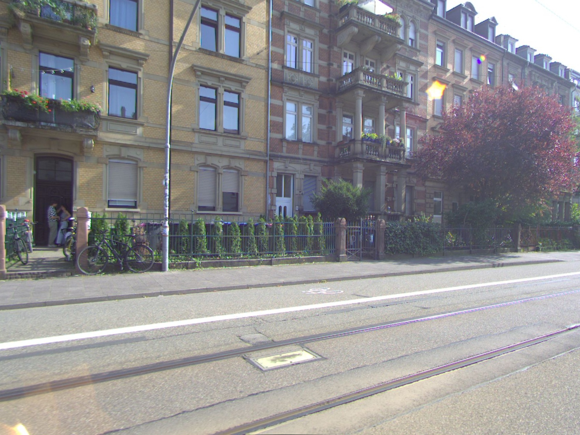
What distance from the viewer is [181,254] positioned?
10525 millimetres

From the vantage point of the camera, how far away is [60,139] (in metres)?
13.7

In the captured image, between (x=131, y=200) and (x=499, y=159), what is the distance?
780 inches

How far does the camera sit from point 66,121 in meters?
12.9

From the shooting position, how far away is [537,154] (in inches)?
684

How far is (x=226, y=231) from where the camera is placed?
37.8 ft

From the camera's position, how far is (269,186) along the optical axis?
1856cm

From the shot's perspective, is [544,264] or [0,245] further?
[544,264]

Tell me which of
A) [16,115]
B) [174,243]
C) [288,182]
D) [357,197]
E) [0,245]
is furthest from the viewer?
[288,182]

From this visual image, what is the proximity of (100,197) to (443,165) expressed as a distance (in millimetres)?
16611

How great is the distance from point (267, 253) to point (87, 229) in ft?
17.4

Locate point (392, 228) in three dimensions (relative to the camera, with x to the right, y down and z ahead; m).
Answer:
(4.19, 0.45, 14.68)

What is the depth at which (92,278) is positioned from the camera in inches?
323

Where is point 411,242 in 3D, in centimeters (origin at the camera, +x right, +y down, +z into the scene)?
(527, 103, 1544)

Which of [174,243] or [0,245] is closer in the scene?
[0,245]

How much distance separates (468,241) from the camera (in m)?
18.4

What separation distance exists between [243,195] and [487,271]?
1096 cm

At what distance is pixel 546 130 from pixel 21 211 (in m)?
23.7

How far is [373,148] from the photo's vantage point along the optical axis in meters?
19.8

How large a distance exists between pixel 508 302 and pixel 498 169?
13.1 m

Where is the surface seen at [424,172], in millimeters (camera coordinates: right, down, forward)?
(7610, -2427, 20298)

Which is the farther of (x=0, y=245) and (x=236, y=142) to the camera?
(x=236, y=142)

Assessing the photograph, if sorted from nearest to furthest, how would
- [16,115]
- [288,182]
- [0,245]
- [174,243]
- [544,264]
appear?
[0,245], [174,243], [16,115], [544,264], [288,182]
